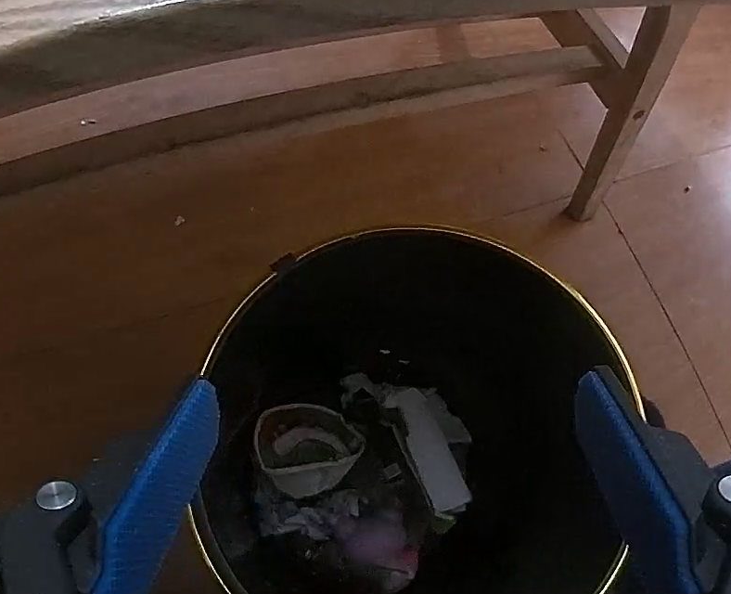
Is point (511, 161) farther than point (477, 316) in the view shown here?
Yes

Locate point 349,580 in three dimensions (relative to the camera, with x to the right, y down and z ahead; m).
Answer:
(-0.014, 0.224, 0.409)

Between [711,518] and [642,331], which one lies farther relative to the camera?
[642,331]

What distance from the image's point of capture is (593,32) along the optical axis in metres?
0.452

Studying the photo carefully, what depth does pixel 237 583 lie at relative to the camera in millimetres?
226

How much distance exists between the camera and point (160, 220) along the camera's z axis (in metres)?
0.563

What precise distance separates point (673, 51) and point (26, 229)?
2.117ft

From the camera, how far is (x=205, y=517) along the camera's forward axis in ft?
0.781

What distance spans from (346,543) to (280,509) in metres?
0.058

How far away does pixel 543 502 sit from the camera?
37.4 cm

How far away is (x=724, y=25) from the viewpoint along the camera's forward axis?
0.947m

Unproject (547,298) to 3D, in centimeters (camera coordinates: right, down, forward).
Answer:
(10.7, 0.2, 32.5)

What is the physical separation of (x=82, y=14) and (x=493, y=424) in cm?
41.5

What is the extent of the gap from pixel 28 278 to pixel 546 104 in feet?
2.229

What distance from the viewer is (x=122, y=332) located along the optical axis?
512mm

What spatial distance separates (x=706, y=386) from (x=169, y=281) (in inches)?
24.35

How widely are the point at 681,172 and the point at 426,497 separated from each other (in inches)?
23.98

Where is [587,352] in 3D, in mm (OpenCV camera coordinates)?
(132, 35, 321)

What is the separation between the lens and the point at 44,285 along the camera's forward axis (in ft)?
1.681

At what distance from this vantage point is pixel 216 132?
0.357 metres

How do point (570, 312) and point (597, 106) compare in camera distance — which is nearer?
point (570, 312)

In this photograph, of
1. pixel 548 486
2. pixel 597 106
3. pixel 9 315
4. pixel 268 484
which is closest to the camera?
pixel 548 486

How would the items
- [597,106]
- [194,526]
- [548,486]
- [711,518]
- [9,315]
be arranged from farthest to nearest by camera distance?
[597,106] > [9,315] > [548,486] > [194,526] > [711,518]
